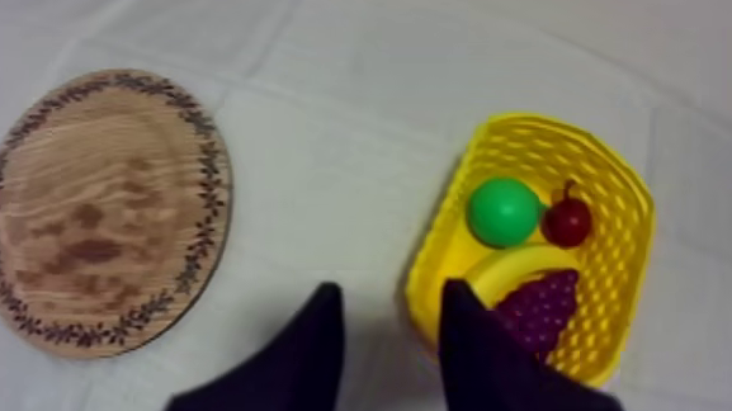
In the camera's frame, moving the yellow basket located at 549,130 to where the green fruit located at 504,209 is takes 4 centimeters left, 7 centimeters down and 1 centimeter forward.
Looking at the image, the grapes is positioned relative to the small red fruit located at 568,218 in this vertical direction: down.
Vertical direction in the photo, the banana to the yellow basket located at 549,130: up.
